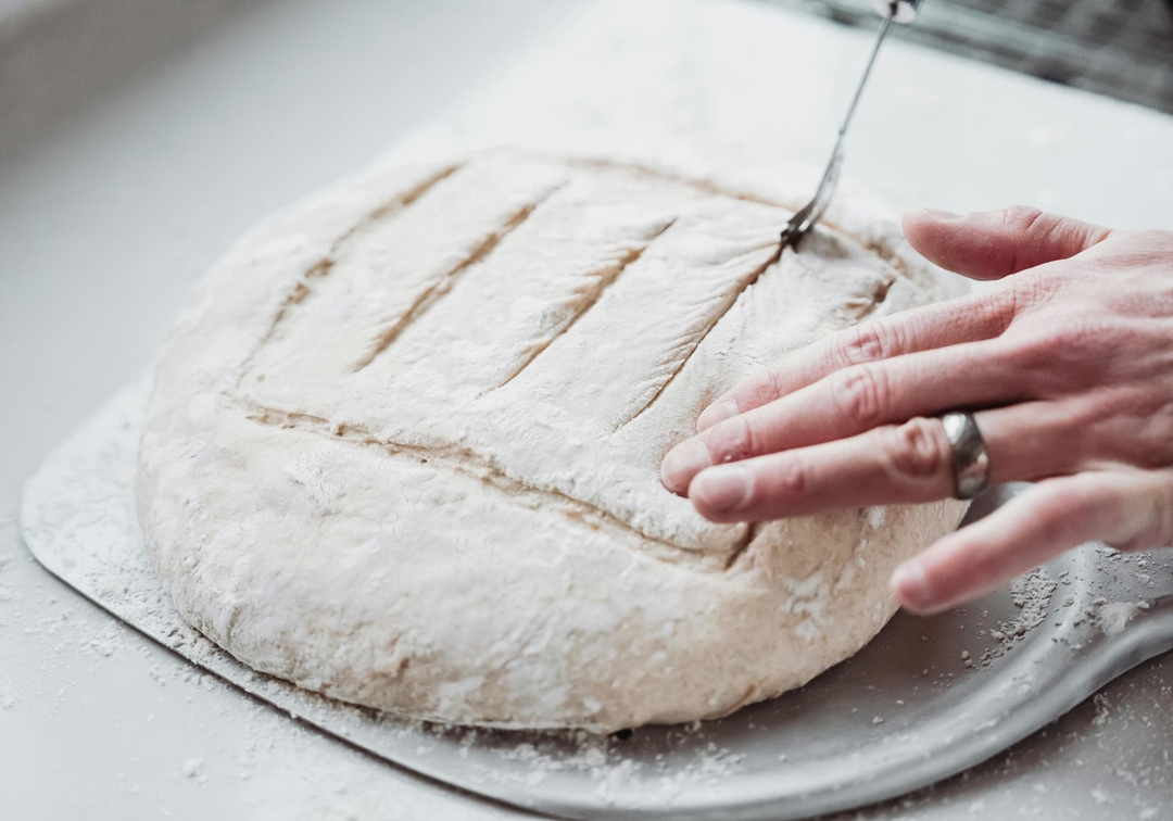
Input: Report the longest visible dimension of the ring on finger at 967,454. Measure in inches. Just the number.
Output: 0.8
Input: Give me the direct distance from the ring on finger at 967,454 to the round bread dough at 513,441. Measure in inches. Just the number.
Output: 4.7
Input: From end to end, how long is the round bread dough at 513,441, in inches? Just the number.
Output: 8.9
Input: What is the depth value of the ring on finger at 967,454, in inches? Just the number.
Output: 13.9
